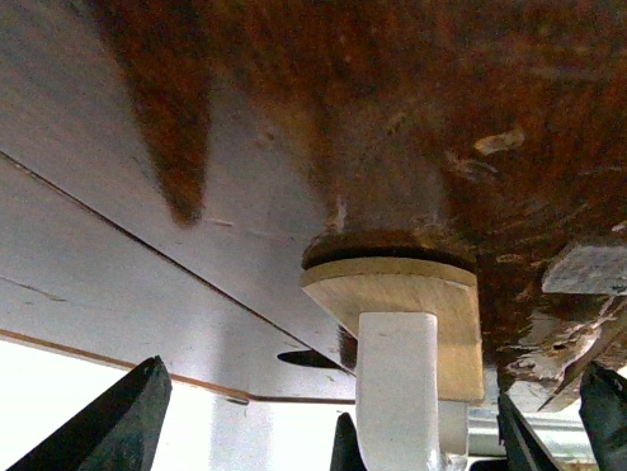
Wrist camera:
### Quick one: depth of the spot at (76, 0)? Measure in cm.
4.7 cm

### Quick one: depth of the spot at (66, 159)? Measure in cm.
6.5 cm

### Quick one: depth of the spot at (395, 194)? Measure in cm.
6.3 cm

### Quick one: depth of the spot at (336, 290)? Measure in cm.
8.3 cm

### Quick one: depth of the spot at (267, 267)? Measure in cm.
8.9 cm

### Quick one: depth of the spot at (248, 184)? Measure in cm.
6.5 cm

